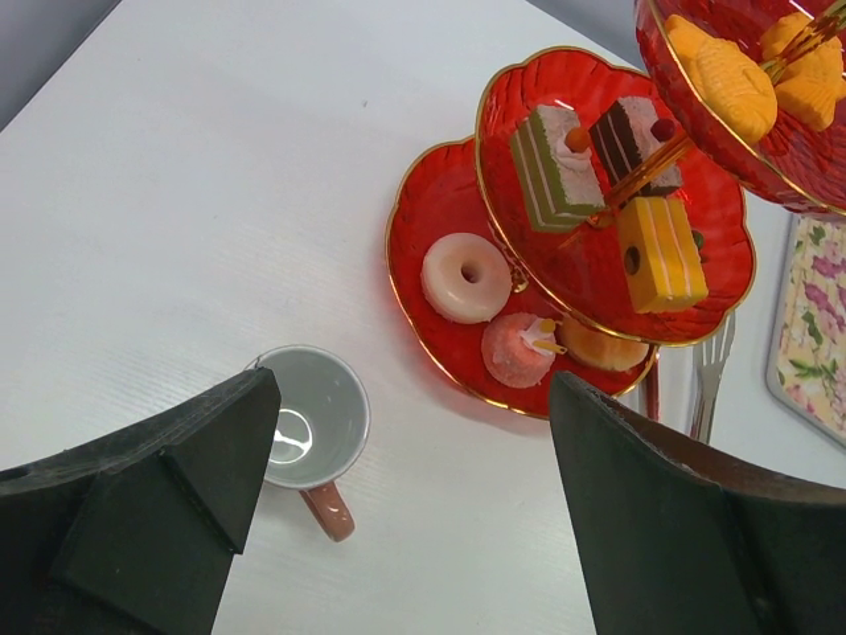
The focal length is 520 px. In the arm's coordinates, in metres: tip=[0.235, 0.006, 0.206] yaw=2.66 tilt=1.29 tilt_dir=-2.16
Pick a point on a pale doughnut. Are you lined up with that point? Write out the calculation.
Pale doughnut: at (465, 274)
Spot straight below the gripper: (329, 444)
Offset right in the picture: about 0.097 m
Offset up in the picture: about 0.136 m
Picture right, in the arm's axes = (cos(yaw), sin(yaw)) = (cos(2.66), sin(2.66)) = (-0.886, 0.463)
Picture up, in the arm's axes = (-sin(yaw), cos(yaw)) = (-0.463, -0.886)
Move = offset right * picture right + offset up * picture up = 0.097 * (-0.886, 0.463) + 0.136 * (-0.463, -0.886) = (-0.149, -0.076) m
Goal = tip + move = (0.235, 0.006) + (-0.149, -0.076) = (0.086, -0.070) m
Distance to move = sqrt((-0.149)^2 + (-0.076)^2) = 0.167 m
Lined up (within 0.02 m)? 0.167 >= 0.02, so no
